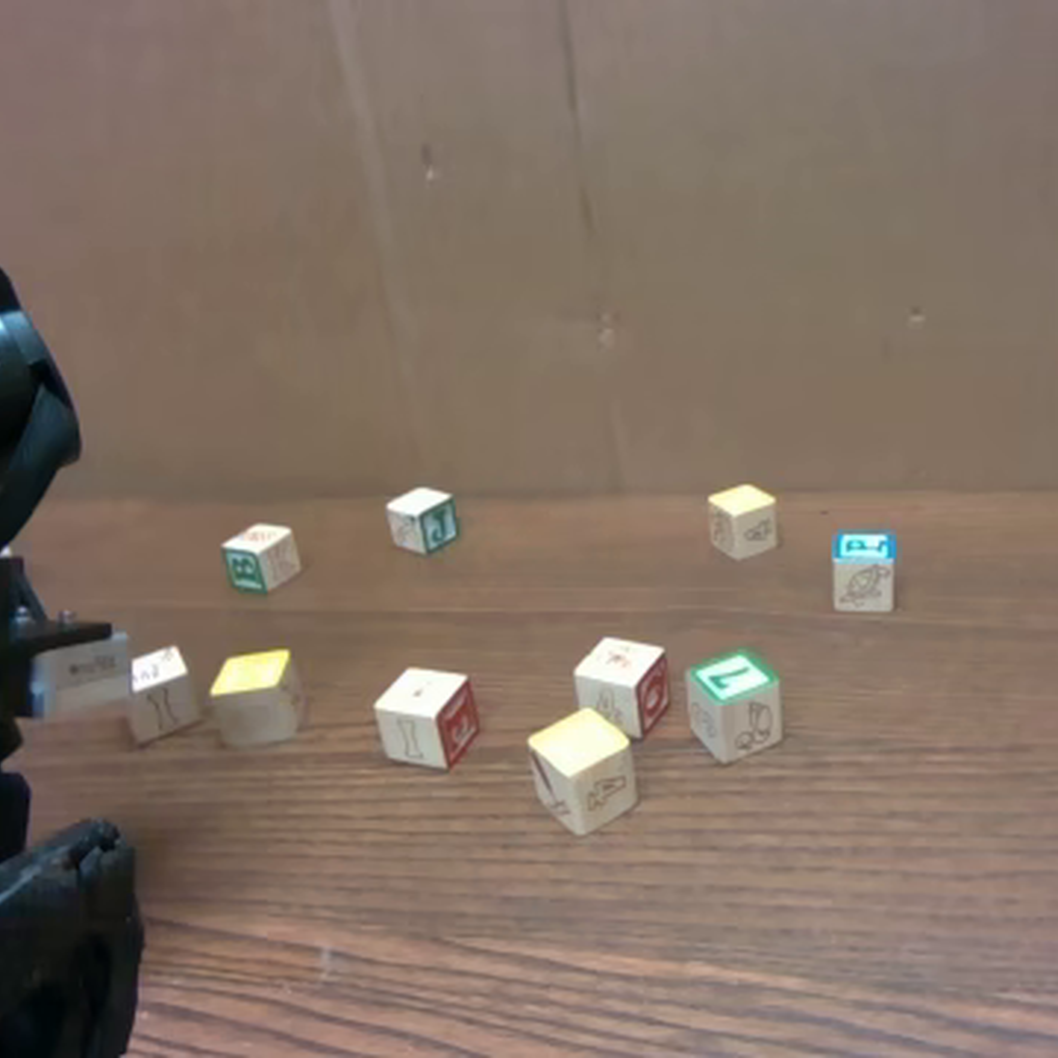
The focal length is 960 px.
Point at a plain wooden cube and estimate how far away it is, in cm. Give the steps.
Pixel: (580, 747)
Endpoints: (558, 724), (611, 819)
Size in the image = √((611 - 558)² + (819 - 724)²) = 109 px
Actual size ≈ 4.1 cm
Distance = focal length · actual size / size in the image = 960 · 4.1 / 109 = 36.1 cm
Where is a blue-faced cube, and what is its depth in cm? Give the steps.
Pixel: (862, 548)
Endpoints: (864, 533), (864, 609)
Size in the image = 609 - 533 = 76 px
Actual size ≈ 3.9 cm
Distance = focal length · actual size / size in the image = 960 · 3.9 / 76 = 49.3 cm
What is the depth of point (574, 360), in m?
0.628
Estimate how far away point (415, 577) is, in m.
0.573
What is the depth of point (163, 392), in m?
0.721
